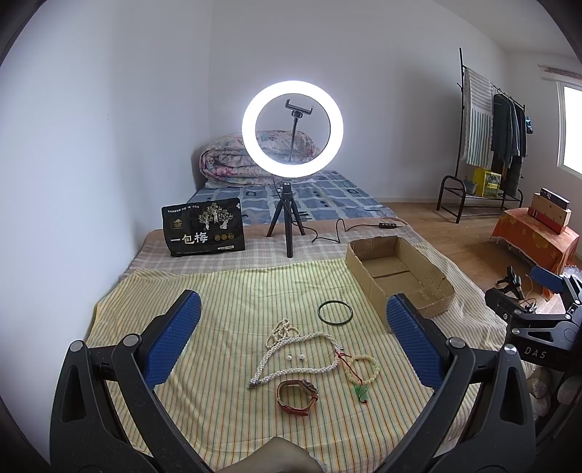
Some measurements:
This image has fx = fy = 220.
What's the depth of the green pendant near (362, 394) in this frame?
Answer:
Roughly 10.1 in from the viewpoint.
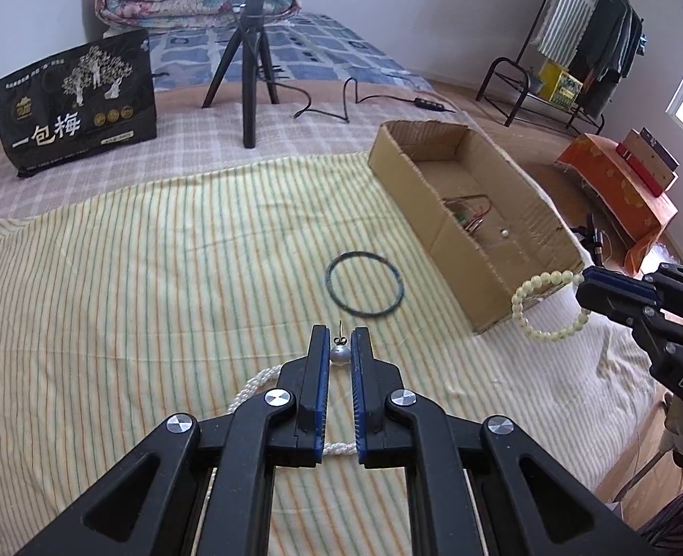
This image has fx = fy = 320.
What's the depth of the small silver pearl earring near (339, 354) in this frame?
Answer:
Roughly 4.9 in from the viewpoint.
